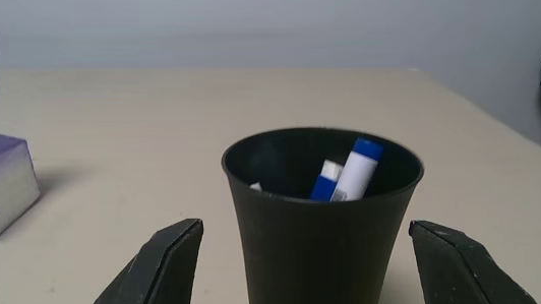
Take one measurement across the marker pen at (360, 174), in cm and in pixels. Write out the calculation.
Physical span ≈ 1.3 cm
Edge pixels: (343, 167), (370, 179)
Apparent span = √((370 - 343)² + (179 - 167)²) = 30 px
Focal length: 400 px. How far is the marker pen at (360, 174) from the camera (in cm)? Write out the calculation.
Depth = focal length × physical span / apparent span = 400 × 1.3 / 30 = 17.3 cm
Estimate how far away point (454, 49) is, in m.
1.320
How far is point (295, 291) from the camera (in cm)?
16.7
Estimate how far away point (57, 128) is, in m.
0.590
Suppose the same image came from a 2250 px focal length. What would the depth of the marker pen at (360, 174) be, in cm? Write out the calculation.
Depth = focal length × physical span / apparent span = 2250 × 1.3 / 30 = 97.5 cm
